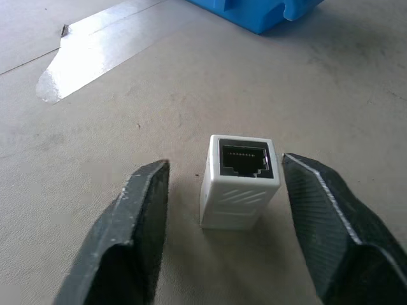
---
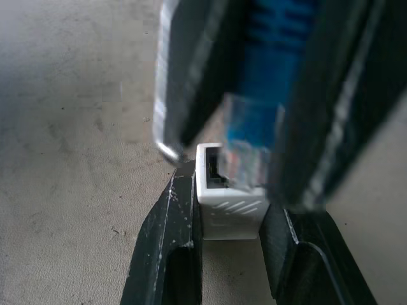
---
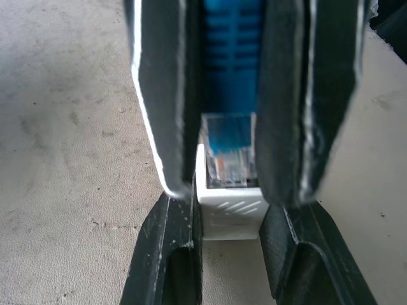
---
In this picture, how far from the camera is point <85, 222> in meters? 0.087 meters
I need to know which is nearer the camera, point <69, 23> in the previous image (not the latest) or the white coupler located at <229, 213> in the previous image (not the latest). the white coupler located at <229, 213> in the previous image (not the latest)
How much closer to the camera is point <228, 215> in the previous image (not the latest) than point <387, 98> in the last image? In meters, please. 0.064 meters
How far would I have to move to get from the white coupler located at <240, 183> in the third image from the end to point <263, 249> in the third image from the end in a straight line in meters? 0.024 meters
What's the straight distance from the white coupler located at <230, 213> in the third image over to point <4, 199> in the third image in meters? 0.080 meters
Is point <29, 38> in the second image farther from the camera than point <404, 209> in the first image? yes
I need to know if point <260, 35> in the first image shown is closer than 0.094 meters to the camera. no
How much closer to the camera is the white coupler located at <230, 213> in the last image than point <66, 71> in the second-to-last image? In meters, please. 0.055 meters
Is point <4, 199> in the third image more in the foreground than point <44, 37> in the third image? yes
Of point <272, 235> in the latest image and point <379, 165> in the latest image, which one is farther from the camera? point <379, 165> in the latest image
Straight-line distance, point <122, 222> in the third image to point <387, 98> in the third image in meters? 0.149 meters
